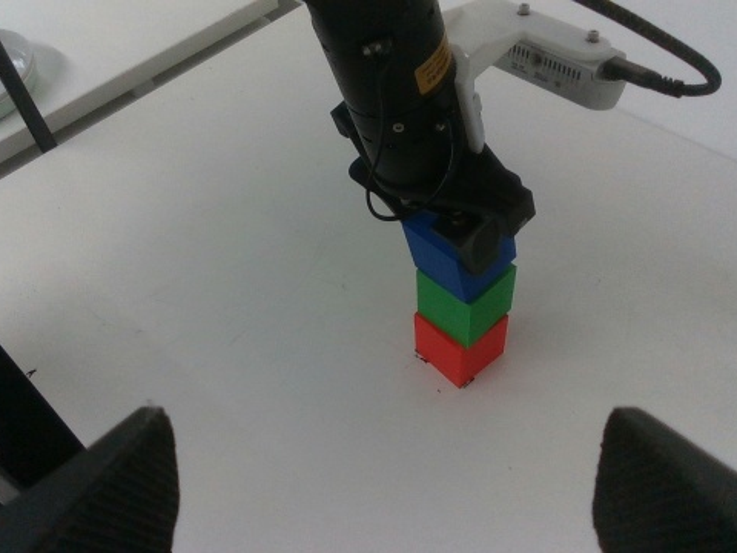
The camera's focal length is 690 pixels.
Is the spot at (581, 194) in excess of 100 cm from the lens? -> No
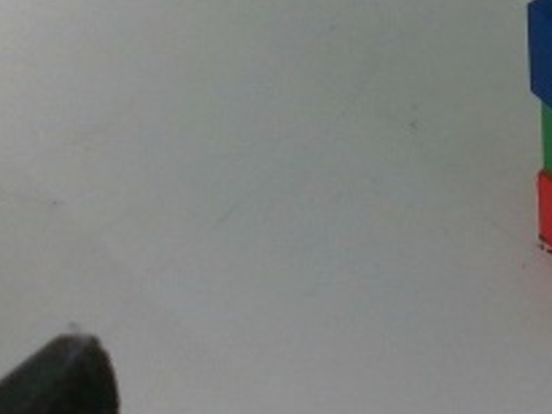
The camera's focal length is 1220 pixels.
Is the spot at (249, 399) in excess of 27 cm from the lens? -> Yes
